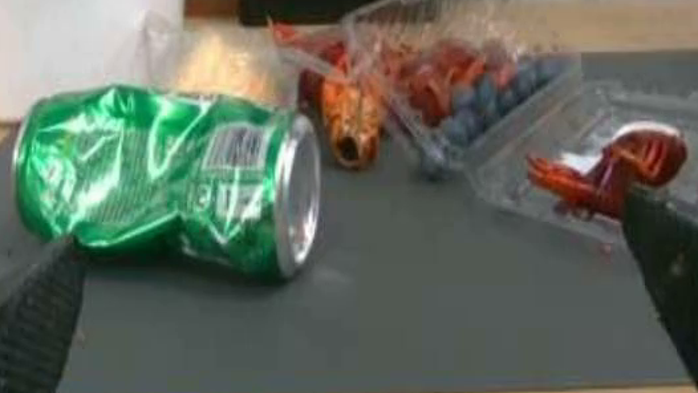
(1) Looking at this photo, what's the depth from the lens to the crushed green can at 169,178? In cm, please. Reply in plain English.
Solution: Measured from the camera, the crushed green can at 169,178 is 30 cm away.
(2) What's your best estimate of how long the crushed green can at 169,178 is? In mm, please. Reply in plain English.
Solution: Physically, the crushed green can at 169,178 is about 145 mm in length.
